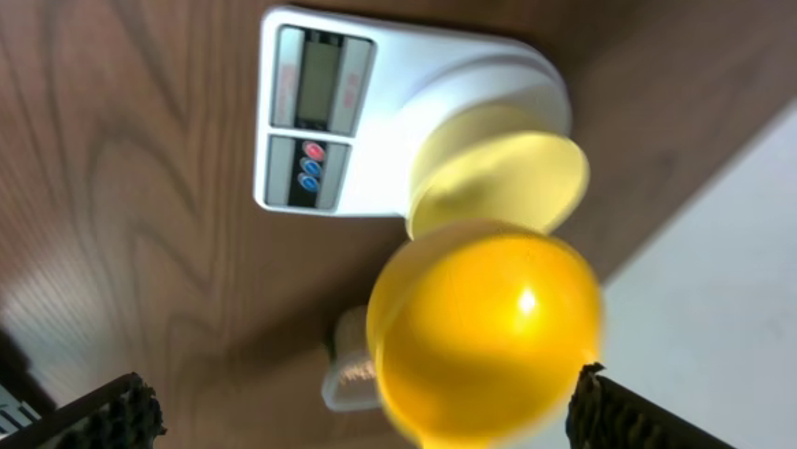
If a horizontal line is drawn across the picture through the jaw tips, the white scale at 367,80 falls above it.
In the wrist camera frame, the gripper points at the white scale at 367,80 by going up.
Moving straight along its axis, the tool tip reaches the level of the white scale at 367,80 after 212 millimeters.
